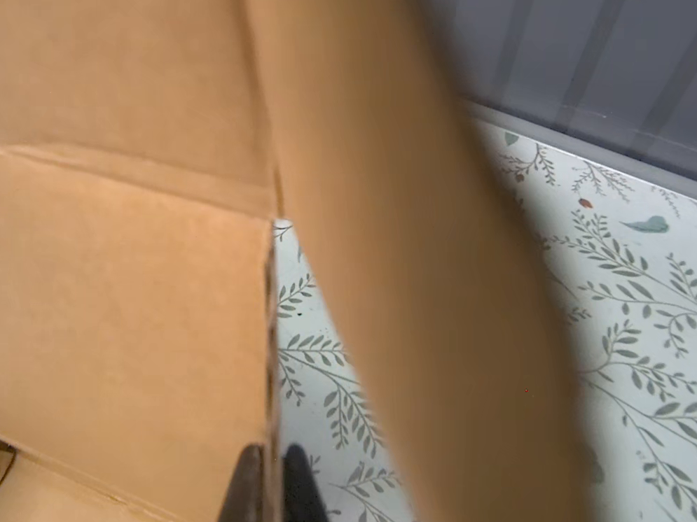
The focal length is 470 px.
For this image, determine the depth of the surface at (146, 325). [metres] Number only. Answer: 0.095
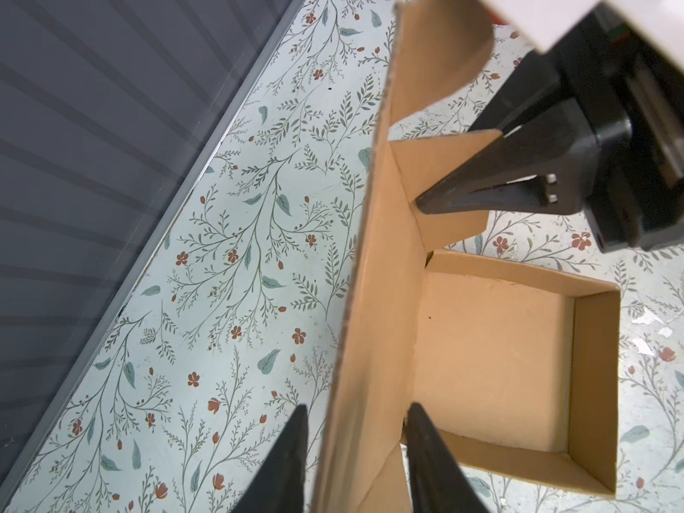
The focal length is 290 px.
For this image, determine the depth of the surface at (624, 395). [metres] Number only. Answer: 0.248
